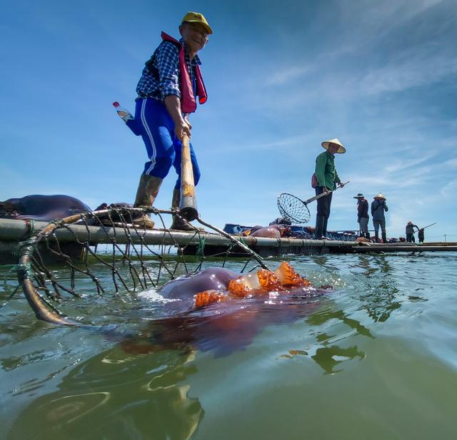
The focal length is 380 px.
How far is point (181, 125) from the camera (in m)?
2.536
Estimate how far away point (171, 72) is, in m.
2.598
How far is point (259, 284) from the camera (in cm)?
189.5
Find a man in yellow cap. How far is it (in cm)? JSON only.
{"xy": [168, 108], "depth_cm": 257.7}
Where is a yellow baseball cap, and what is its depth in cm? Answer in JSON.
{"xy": [197, 20], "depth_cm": 264.8}
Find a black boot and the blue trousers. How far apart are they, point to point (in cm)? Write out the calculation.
Black boot: pixel (146, 197), depth ≈ 278.0 cm
Blue trousers: pixel (160, 140), depth ≈ 266.3 cm
Gap in the image plane ≈ 41.5 cm
Depth gap = 278.0 - 266.3 = 11.7 cm
Total distance = √(gap in the image plane² + depth gap²) = √(41.5² + 11.7²) = 43.1 cm
